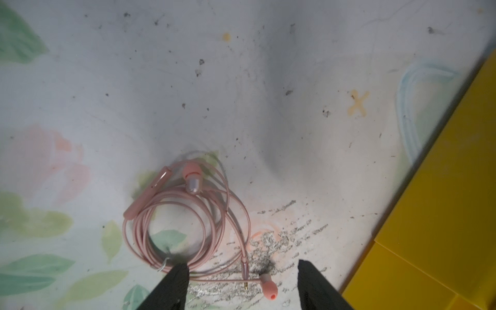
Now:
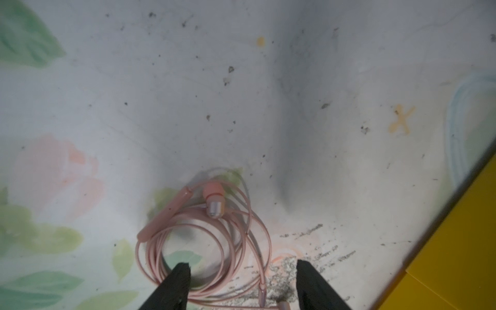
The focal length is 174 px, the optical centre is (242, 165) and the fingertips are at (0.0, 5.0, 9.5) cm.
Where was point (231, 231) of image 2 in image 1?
[212, 209]
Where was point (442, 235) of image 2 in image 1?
[402, 205]
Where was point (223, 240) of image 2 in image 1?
[204, 218]
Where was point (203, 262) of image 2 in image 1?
[188, 239]
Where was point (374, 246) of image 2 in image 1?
[344, 219]
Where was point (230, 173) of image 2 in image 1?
[207, 156]
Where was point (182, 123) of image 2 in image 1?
[160, 111]
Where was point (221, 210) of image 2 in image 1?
[199, 186]
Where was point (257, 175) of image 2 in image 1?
[232, 157]
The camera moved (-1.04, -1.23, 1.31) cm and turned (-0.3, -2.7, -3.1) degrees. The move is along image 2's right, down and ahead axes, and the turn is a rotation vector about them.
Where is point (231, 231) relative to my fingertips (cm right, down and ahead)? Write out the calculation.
In image 1: (212, 209)
Lens distortion: small
With the camera's turn undone = (212, 209) rotated by (0.3, 2.7, 3.1) degrees = (218, 206)
Shift in y = 206 − 231 = -25 px
Pixels from centre = 206 − 165 = 41 px
Depth = (focal length × move down − pixels from centre × move ahead) ÷ shift = (174 × (-1.23) − 41 × 1.31) ÷ (-25) = (-214.02 − 53.71) ÷ (-25) = -267.73 ÷ (-25) = 10.7 cm
Right of the camera ≈ -0.7 cm
Down from the camera ≈ 3.8 cm
Offset = (right, down, depth) − fingertips = (-0.7, 3.8, 10.7) − (0.0, 5.0, 9.5) = (-0.7, -1.2, 1.2) cm
Is that point where the fingertips would close? no
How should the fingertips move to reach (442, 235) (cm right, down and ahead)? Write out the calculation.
In image 1: (402, 205)
Lens distortion: small
With the camera's turn undone = (402, 205) rotated by (0.3, 2.7, 3.1) degrees = (415, 215)
Shift in x = 415 − 442 = -27 px
Pixels from centre = 415 − 242 = 173 px
Depth = (focal length × move right − pixels from centre × move ahead) ÷ shift = (174 × (-1.04) − 173 × 1.31) ÷ (-27) = (-180.96 − 226.63) ÷ (-27) = -407.59 ÷ (-27) = 15.1 cm
Right of the camera ≈ 17.5 cm
Down from the camera ≈ 5.6 cm
Offset = (right, down, depth) − fingertips = (17.5, 5.6, 15.1) − (0.0, 5.0, 9.5) = (17.5, 0.6, 5.6) cm
Is that point where the fingertips would close? no
